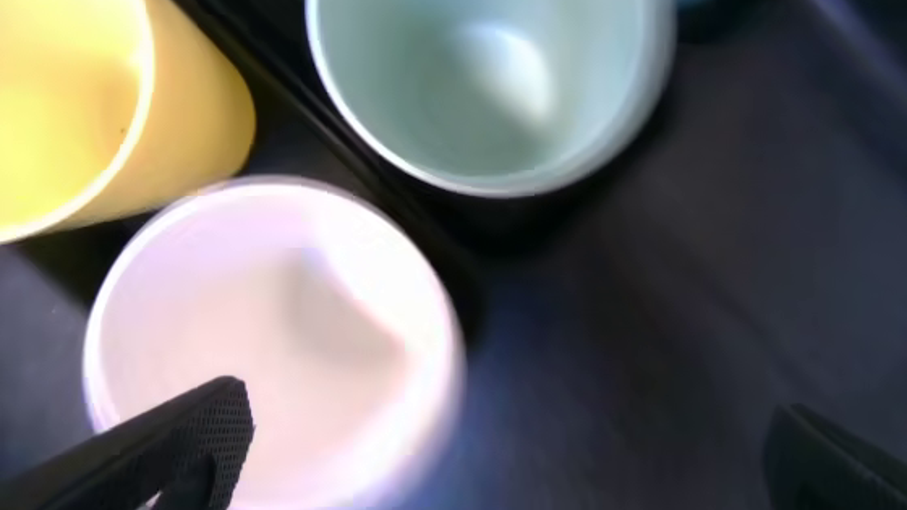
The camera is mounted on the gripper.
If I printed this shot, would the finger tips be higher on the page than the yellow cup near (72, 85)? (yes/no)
No
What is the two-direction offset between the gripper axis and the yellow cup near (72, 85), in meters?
Left 0.142 metres; up 0.038 metres
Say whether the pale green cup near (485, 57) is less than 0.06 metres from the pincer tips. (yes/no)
No
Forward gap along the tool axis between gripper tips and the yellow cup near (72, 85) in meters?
Around 0.099 metres
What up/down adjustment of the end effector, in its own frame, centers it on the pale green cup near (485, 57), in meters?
Up 0.039 metres
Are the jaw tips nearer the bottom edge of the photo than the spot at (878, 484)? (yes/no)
No
